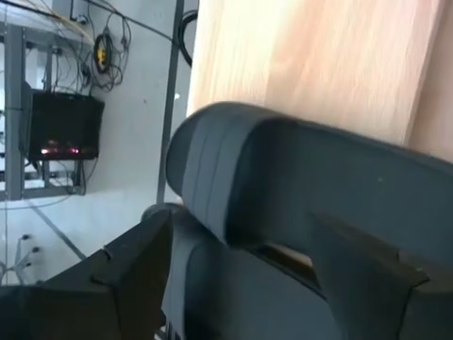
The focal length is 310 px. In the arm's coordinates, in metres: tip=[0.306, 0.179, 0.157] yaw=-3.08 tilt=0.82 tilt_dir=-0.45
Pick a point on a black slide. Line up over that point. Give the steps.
Black slide: pixel (269, 163)
Going straight down, the gripper lands at: (345, 206)
Error right in the image ≈ -0.041 m
Error up in the image ≈ 0.027 m
Image right, in the arm's axes = (cos(yaw), sin(yaw)) = (cos(-3.08), sin(-3.08)) = (-0.998, -0.062)
Image up, in the arm's axes = (-sin(yaw), cos(yaw)) = (0.062, -0.998)
Move = error right * image right + error up * image up = -0.041 * (-0.998, -0.062) + 0.027 * (0.062, -0.998) = (0.043, -0.024) m
Target = tip + move = (0.306, 0.179) + (0.043, -0.024) = (0.349, 0.155) m
Length of the move = sqrt(0.043^2 + (-0.024)^2) = 0.049 m
Lined up before moving (within 0.02 m)? 0.049 >= 0.02, so no
